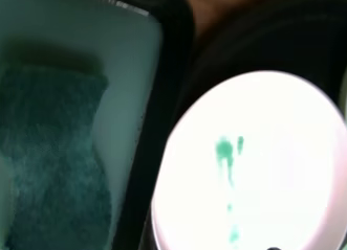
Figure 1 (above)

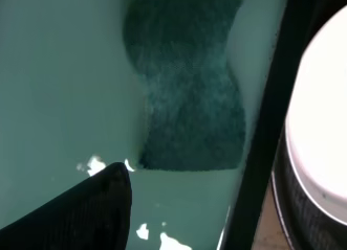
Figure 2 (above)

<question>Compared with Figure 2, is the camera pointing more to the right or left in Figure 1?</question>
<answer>right</answer>
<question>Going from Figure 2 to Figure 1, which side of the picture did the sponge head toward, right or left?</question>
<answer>left</answer>
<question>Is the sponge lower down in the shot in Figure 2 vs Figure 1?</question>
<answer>no</answer>
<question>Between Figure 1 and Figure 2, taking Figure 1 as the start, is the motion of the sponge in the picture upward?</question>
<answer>yes</answer>
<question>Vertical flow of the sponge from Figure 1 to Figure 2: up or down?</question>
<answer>up</answer>
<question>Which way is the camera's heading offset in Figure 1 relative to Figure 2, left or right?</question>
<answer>right</answer>
